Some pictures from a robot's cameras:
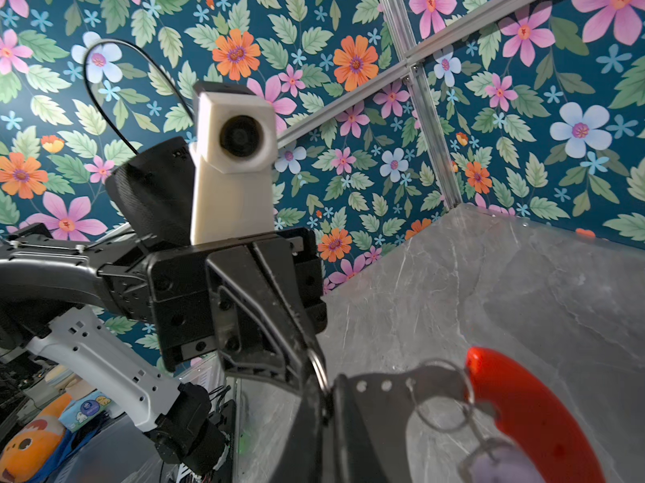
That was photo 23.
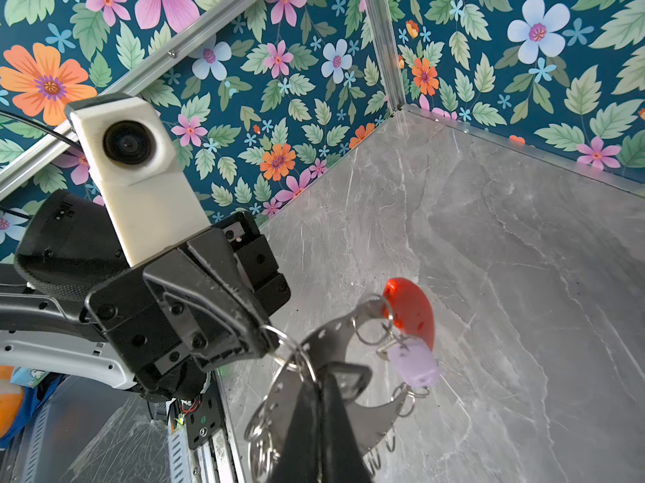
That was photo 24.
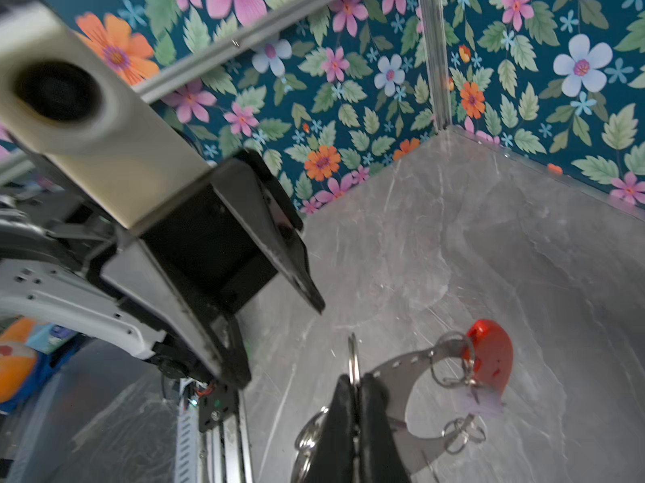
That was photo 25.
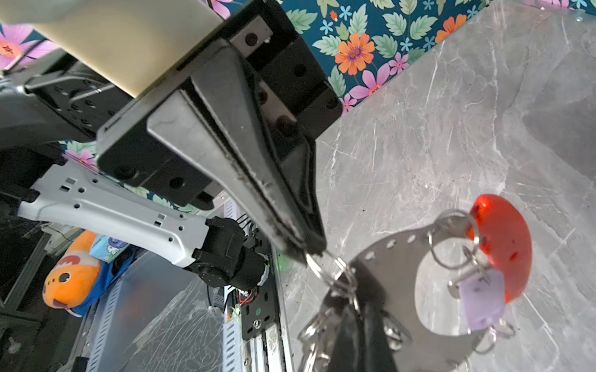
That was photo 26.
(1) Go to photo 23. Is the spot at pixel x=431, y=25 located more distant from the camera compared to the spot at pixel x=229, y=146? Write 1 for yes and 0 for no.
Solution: 1
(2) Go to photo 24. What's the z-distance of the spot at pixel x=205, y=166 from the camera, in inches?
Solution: 25.2 inches
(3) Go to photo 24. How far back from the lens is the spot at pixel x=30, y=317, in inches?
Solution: 9.6 inches
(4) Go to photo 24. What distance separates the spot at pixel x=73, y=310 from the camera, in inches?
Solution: 8.6 inches
